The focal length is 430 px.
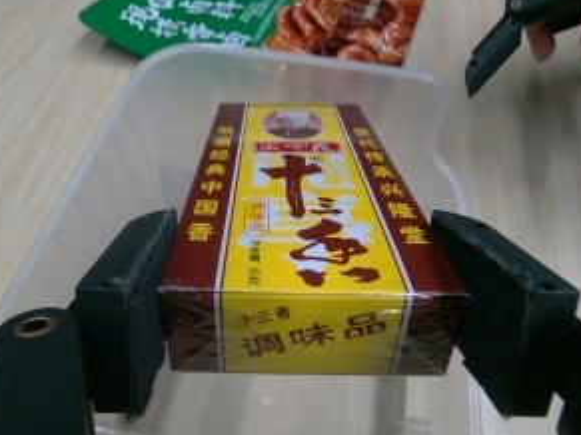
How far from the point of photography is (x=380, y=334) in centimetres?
8.1

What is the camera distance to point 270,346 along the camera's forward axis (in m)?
0.08

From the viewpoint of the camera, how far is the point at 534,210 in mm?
258

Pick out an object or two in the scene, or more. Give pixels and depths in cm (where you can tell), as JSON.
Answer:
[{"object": "clear tub", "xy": [144, 124]}, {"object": "seasoning box", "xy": [312, 244], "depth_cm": 8.8}]

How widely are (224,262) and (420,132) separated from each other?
0.452 ft

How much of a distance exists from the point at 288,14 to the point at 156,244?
0.985 feet

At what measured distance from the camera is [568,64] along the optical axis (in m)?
0.33

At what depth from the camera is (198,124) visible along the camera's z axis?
20.1 cm

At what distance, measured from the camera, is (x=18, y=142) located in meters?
0.27

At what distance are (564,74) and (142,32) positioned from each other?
30.9cm

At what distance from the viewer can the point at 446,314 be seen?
0.08 meters

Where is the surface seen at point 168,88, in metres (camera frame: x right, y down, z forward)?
(-0.053, -0.056, 0.184)

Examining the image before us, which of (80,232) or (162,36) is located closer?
(80,232)

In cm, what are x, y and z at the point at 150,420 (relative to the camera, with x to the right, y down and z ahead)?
(-6.1, 8.8, 18.5)

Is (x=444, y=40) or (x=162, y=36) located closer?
(x=162, y=36)

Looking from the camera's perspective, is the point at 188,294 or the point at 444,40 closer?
the point at 188,294

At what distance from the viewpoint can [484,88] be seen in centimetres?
31.1
